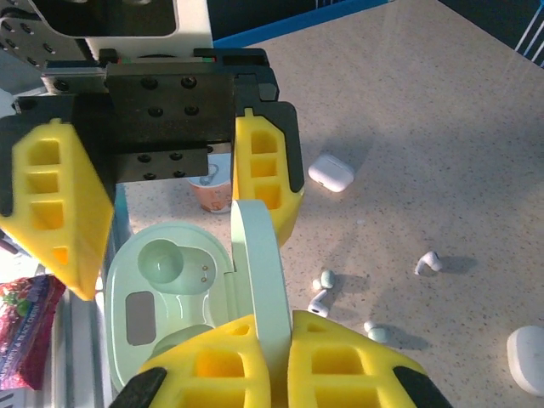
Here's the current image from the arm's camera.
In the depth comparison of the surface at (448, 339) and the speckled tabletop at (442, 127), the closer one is the surface at (448, 339).
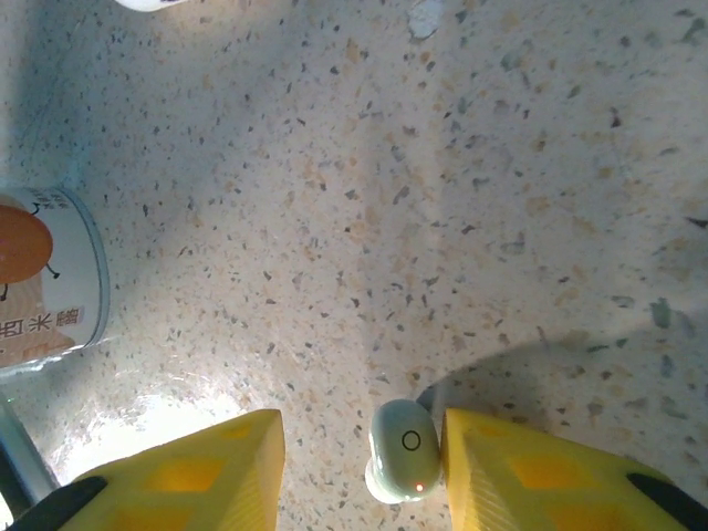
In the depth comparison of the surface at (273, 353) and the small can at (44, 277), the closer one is the surface at (273, 353).
